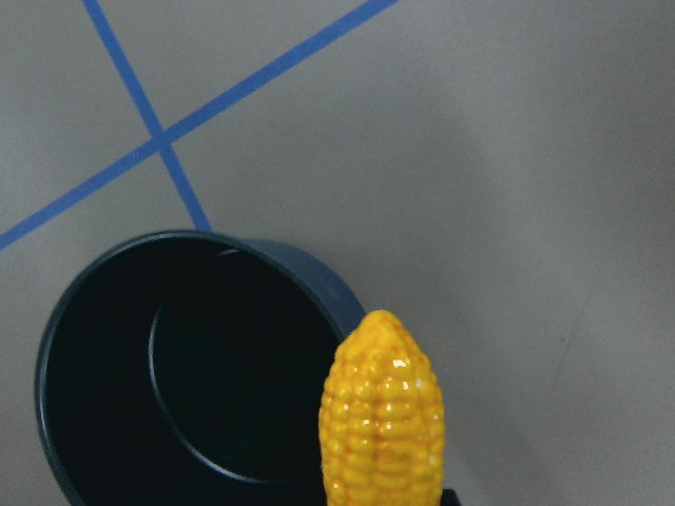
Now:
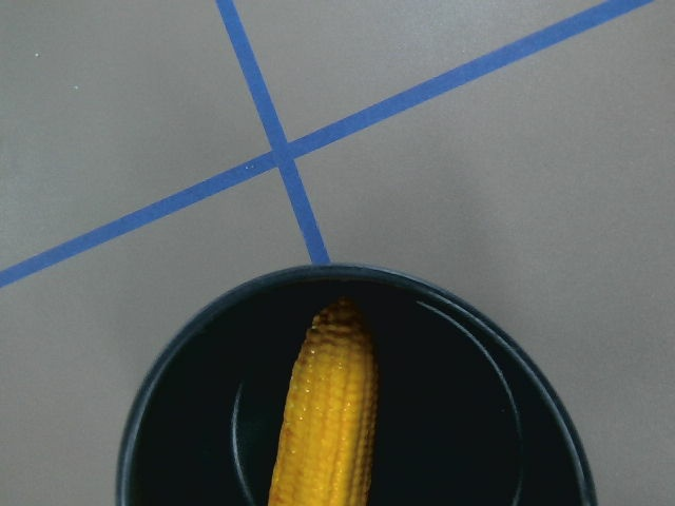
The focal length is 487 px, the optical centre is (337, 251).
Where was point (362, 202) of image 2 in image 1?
[229, 175]
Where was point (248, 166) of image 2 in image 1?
[134, 154]
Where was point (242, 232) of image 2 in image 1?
[137, 211]
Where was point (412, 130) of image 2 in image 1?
[261, 107]
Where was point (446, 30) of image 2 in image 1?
[279, 15]
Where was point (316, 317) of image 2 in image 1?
moved
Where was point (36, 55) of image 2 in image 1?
out of view
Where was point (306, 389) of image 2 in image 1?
moved
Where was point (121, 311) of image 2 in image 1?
[53, 288]
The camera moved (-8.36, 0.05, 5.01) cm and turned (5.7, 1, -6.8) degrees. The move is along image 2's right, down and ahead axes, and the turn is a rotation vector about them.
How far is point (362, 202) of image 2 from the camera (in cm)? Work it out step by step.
In image 1: (229, 175)
Lens distortion: small
Corrected for the turn = (229, 175) rotated by (-5.7, -1, 6.8) degrees = (228, 211)
Parallax in x = 228 - 362 = -134 px
Pixels from centre = 228 - 337 = -109 px
Depth = (focal length · move right - pixels from centre · move ahead) / parallax = (487 · (-8.36) - (-109) · 5.01) / (-134) = (-4071.32 - (-546.09)) / (-134) = -3525.23 / (-134) = 26.3 cm
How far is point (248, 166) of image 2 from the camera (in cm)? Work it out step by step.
In image 1: (134, 154)
Lens distortion: small
Corrected for the turn = (134, 154) rotated by (-5.7, -1, 6.8) degrees = (138, 179)
Parallax in x = 138 - 248 = -110 px
Pixels from centre = 138 - 337 = -199 px
Depth = (focal length · move right - pixels from centre · move ahead) / parallax = (487 · (-8.36) - (-199) · 5.01) / (-110) = (-4071.32 - (-996.99)) / (-110) = -3074.33 / (-110) = 27.9 cm
